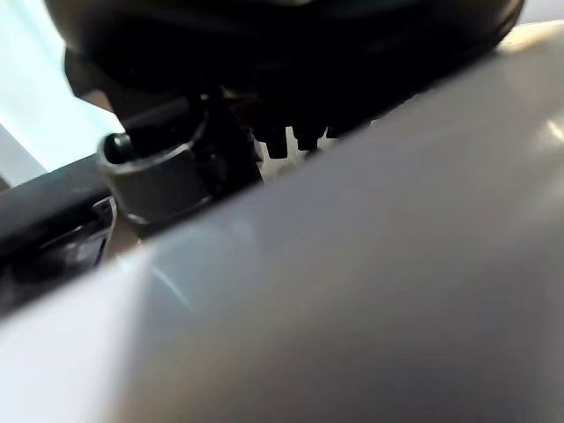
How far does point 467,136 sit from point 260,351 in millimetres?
135

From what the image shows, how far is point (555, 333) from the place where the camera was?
6.4 centimetres

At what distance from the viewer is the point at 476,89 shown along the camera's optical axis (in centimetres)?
14.2

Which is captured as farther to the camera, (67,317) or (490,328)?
(67,317)

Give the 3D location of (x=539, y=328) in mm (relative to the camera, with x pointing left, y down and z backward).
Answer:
(-66, 28, -67)

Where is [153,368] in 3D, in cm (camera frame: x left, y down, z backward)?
(3.3, 3.8, -6.8)

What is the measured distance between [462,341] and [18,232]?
27.7cm

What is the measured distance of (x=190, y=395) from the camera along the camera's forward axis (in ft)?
0.20

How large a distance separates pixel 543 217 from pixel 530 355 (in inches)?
2.40

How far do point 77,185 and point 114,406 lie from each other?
21.5cm

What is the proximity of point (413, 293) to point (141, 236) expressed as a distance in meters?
0.09

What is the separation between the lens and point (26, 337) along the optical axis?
0.08 meters

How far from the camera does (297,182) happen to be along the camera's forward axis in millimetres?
102

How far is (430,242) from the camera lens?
0.10 metres

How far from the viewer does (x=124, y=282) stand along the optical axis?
3.82 inches

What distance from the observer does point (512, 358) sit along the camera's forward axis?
0.07 metres

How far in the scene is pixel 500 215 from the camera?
107 mm

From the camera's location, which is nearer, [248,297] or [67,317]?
[248,297]

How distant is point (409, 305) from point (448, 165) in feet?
0.25

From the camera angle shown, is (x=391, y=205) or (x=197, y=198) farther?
(x=391, y=205)

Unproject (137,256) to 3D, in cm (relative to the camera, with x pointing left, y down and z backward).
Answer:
(4.7, 1.2, -8.7)
